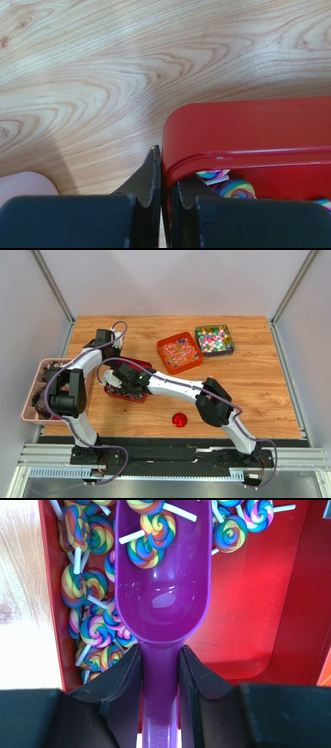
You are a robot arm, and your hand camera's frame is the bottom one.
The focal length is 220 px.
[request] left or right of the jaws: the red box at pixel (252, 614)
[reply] right
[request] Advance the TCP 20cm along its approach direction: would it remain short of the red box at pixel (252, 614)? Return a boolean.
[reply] false
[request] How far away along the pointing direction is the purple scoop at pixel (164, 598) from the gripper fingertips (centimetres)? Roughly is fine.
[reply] approximately 2cm
